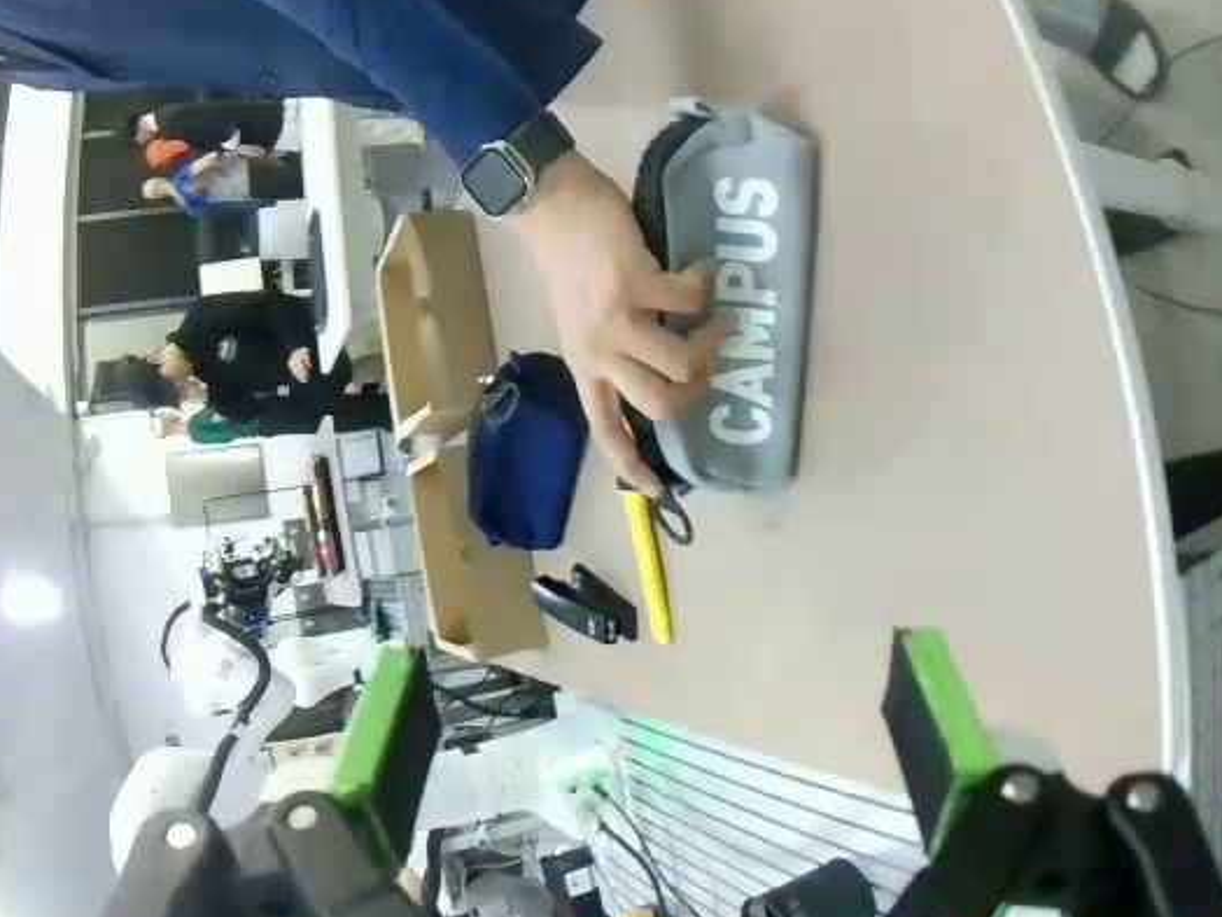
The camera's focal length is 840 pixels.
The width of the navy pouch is 11 cm.
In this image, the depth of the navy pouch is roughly 75 cm.
